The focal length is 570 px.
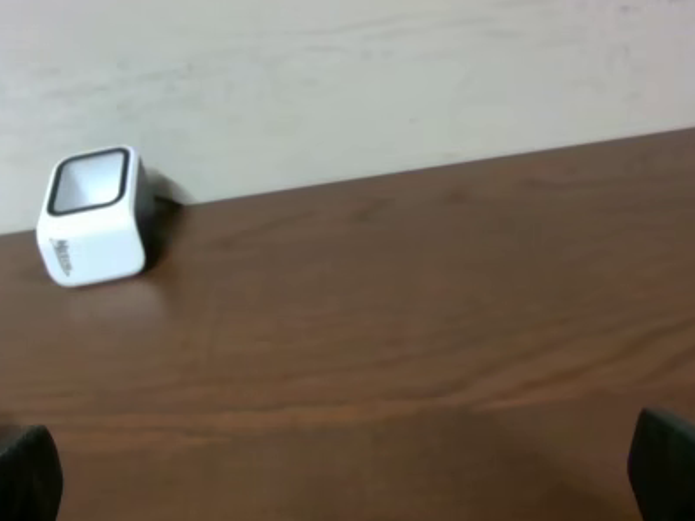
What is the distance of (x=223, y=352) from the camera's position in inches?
15.32

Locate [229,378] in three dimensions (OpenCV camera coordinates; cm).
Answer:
(-7.7, 7.7, 36.6)

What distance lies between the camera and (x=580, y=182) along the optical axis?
0.52m

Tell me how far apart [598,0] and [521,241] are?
253 mm

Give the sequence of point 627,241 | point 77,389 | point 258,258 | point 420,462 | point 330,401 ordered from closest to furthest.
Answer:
1. point 420,462
2. point 330,401
3. point 77,389
4. point 627,241
5. point 258,258

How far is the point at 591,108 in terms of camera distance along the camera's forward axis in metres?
0.57

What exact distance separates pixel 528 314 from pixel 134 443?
258 millimetres

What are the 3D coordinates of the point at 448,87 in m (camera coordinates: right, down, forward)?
(0.099, -0.170, 0.559)

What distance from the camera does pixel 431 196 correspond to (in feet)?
1.77

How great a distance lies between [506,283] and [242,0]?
347 mm

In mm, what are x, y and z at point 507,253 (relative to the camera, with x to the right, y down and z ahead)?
(123, -5, 436)

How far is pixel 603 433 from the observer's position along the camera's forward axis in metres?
0.28

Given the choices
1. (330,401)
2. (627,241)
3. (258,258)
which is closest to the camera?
(330,401)

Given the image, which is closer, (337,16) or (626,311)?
(626,311)

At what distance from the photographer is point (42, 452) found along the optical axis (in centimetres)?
8.7

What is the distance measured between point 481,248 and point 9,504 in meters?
0.41

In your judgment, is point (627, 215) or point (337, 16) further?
point (337, 16)

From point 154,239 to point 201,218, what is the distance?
58mm

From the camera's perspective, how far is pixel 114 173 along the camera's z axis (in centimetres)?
51.2

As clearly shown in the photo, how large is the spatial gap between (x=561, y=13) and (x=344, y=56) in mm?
205

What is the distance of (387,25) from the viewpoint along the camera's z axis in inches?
20.80

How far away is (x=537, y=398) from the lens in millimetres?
310

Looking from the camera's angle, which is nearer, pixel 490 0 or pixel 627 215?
pixel 627 215
